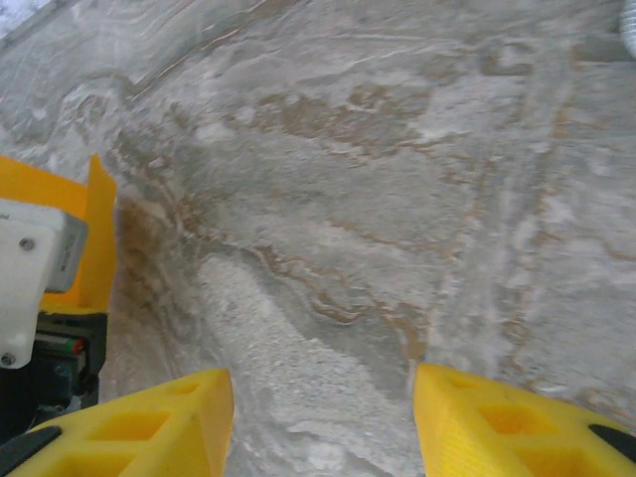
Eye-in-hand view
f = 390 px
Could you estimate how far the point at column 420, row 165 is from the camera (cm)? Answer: 21.0
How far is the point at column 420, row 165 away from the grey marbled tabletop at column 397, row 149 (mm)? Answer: 17
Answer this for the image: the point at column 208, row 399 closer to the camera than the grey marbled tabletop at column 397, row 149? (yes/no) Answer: yes
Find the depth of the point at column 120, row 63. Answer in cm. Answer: 35.3
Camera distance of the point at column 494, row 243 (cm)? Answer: 18.9
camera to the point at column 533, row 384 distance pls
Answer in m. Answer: 0.175
